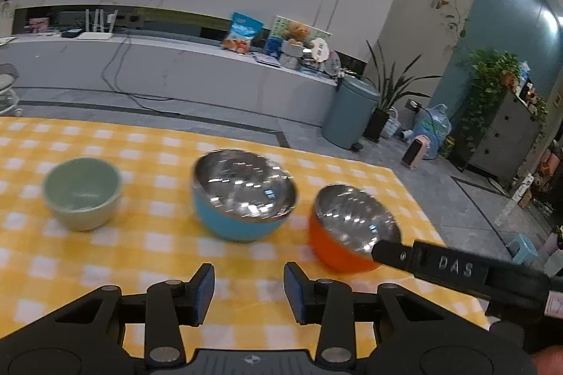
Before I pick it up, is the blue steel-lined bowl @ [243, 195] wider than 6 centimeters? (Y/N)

Y

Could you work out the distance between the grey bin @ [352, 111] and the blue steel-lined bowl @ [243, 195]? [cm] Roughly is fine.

roughly 143 centimeters

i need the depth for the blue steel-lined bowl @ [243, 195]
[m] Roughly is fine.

roughly 0.37 meters

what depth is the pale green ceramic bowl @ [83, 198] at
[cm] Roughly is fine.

roughly 32 centimeters

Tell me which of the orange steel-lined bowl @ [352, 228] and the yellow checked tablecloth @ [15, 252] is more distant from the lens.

the orange steel-lined bowl

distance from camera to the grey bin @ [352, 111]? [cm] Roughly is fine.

roughly 158 centimeters

